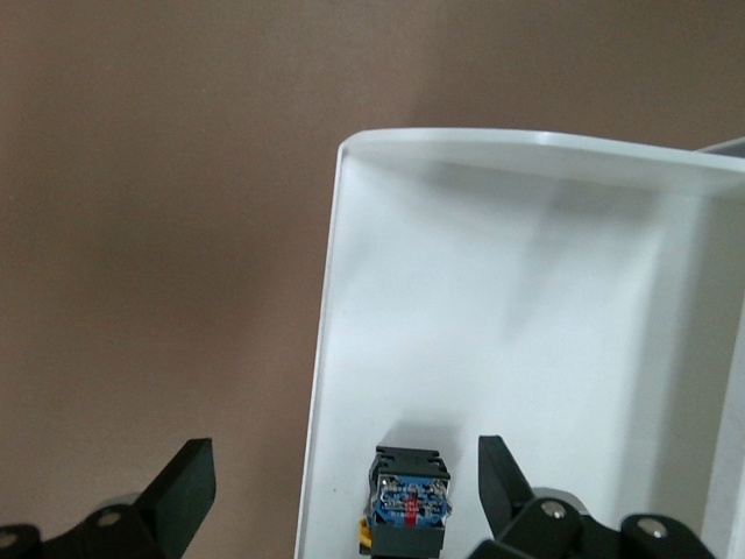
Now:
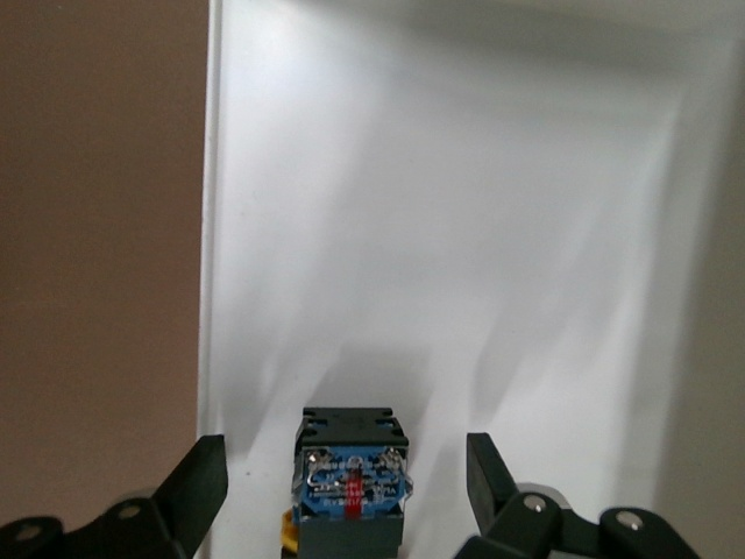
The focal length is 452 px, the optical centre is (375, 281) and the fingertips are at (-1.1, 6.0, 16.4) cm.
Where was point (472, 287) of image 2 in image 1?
[500, 369]
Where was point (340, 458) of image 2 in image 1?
[403, 484]
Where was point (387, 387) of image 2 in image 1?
[435, 437]
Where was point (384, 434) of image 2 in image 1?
[433, 470]
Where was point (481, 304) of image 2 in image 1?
[507, 381]
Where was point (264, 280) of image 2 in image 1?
[356, 355]
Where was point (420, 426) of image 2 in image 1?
[459, 466]
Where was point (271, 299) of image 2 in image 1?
[360, 369]
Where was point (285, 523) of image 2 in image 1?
[361, 527]
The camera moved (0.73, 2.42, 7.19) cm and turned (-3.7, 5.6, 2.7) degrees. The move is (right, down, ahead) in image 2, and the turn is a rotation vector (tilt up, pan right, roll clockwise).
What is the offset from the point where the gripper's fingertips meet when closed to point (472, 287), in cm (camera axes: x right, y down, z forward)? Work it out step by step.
In image 1: (500, 369)
Lens distortion: small
With the camera's turn undone = (500, 369) rotated by (3.7, -5.6, -2.7) degrees = (456, 333)
Disparity in y = 333 - 287 = 46 px
Pixels from centre = 333 - 281 = 52 px
Depth = (focal length * move down - pixels from centre * move ahead) / disparity = (452 * 2.42 - 52 * 7.19) / 46 = (1093.84 - 373.88) / 46 = 719.96 / 46 = 15.7 cm
Right of the camera = (x - centre x) * depth / focal length = (472 - 375) * 15.7 / 452 = 3.4 cm
Down from the camera = (y - centre y) * depth / focal length = (287 - 281) * 15.7 / 452 = 0.2 cm
From the fingertips = (right, down, depth) - fingertips = (3.4, 0.2, 15.7) - (-1.1, 6.0, 16.4) = (4.5, -5.8, -0.7) cm
If I closed now, would that point be between the fingertips? no
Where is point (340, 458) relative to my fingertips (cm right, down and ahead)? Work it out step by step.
In image 1: (403, 484)
Lens distortion: small
With the camera's turn undone = (403, 484) rotated by (3.7, -5.6, -2.7) degrees = (367, 449)
Disparity in x = 367 - 340 = 27 px
Pixels from centre = 367 - 375 = -8 px
Depth = (focal length * move right - pixels from centre * move ahead) / disparity = (452 * 0.73 - (-8) * 7.19) / 27 = (329.96 - (-57.52)) / 27 = 387.48 / 27 = 14.4 cm
Right of the camera = (x - centre x) * depth / focal length = (340 - 375) * 14.4 / 452 = -1.1 cm
Down from the camera = (y - centre y) * depth / focal length = (458 - 281) * 14.4 / 452 = 5.6 cm
From the fingertips = (right, down, depth) - fingertips = (-1.1, 5.6, 14.4) - (-1.1, 6.0, 16.4) = (0.0, -0.4, -2.0) cm
If I closed now, would that point be between the fingertips? yes
